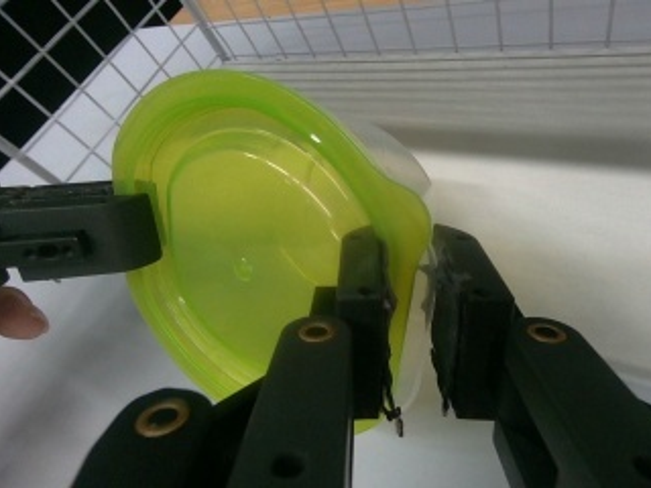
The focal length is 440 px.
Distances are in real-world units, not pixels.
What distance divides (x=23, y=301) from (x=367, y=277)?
14.9 cm

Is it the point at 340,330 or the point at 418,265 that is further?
the point at 418,265

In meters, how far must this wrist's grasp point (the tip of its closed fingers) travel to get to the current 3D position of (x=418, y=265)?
0.011

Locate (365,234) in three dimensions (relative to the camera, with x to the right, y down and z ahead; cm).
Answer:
(0.9, -0.2, 10.2)

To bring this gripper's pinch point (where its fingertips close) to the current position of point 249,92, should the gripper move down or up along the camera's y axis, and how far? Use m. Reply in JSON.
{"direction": "up", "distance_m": 0.042}

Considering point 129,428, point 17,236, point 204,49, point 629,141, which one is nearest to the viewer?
point 129,428

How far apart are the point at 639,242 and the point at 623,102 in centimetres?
7.2

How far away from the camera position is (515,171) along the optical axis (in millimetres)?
185

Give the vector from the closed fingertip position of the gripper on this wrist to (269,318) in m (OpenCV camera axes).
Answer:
(-0.035, 0.017, 0.030)

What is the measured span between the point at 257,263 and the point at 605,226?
0.416 feet

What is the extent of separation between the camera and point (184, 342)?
0.527 feet

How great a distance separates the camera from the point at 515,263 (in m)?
0.164

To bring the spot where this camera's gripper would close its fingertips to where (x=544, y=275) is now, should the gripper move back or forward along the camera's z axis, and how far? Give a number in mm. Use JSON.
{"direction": "forward", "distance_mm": 46}

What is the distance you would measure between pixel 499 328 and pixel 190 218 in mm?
102

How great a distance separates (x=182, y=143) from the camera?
132 millimetres

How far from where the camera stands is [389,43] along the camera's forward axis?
277mm

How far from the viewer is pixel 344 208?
0.111m

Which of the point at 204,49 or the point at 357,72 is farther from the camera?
the point at 204,49

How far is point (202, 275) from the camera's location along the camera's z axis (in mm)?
150

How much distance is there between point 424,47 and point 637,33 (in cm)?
11.0

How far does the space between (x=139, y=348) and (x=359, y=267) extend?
192 mm

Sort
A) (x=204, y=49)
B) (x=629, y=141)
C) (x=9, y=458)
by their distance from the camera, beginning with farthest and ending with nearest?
(x=204, y=49) → (x=9, y=458) → (x=629, y=141)

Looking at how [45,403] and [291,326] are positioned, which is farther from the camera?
[45,403]

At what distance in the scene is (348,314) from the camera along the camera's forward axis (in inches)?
2.97

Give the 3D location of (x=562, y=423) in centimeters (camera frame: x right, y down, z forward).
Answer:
(2.8, 2.1, 5.0)

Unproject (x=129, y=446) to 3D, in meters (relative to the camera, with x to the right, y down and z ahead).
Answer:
(-0.022, 0.023, 0.052)

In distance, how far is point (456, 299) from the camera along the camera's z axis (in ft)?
0.253
